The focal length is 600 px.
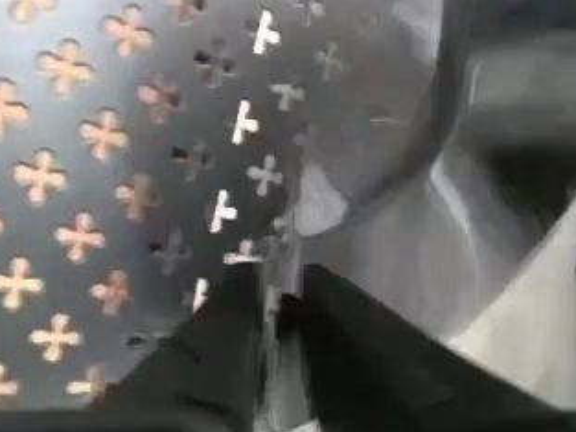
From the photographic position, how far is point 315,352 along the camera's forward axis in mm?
97

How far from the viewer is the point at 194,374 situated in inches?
2.60

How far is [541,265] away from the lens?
223.3 centimetres

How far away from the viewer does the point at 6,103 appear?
0.191 m

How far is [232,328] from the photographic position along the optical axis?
0.257 ft

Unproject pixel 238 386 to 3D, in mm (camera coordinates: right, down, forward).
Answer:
(-6, 18, 65)

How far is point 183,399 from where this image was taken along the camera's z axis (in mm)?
61

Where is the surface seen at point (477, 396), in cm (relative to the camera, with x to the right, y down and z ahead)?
(1.9, 1.8, 6.5)

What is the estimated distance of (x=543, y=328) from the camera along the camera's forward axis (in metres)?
2.324

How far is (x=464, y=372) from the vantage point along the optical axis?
7.0cm

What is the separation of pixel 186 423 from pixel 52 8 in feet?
0.640

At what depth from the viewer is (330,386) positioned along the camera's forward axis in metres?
0.090

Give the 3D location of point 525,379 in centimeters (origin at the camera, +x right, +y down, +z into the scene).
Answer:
(84.9, 59.0, 231.0)
